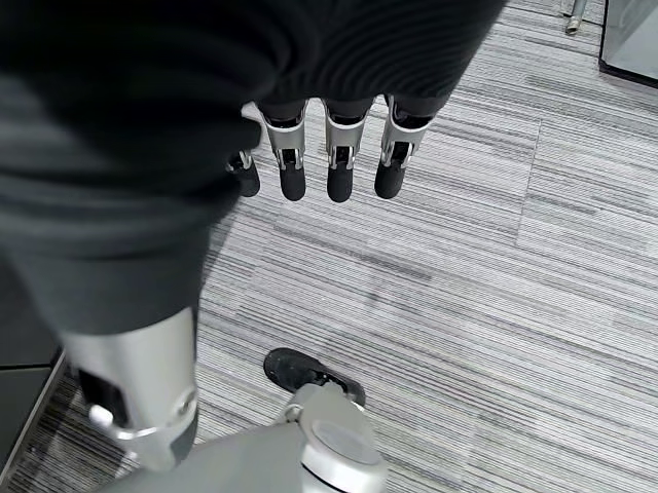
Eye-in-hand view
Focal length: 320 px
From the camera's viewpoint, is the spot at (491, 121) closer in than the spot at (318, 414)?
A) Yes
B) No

B)

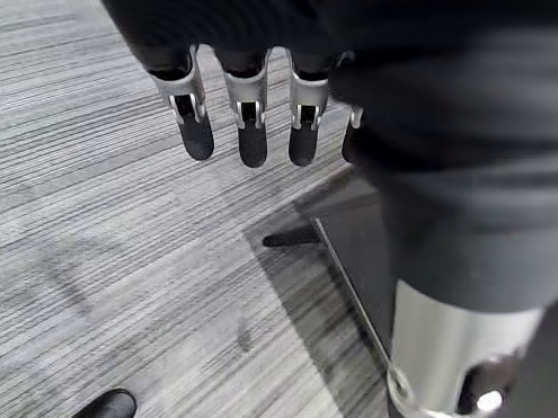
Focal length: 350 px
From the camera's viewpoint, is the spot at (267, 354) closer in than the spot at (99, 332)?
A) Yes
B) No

B)

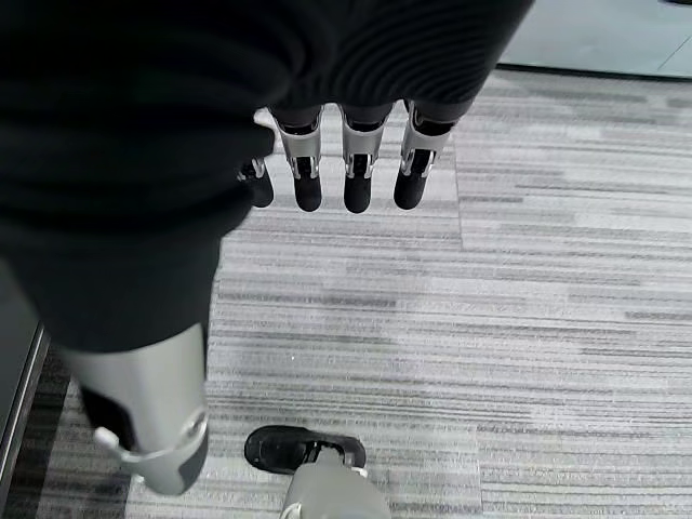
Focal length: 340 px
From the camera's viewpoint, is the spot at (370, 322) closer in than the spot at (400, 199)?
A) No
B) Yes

A)

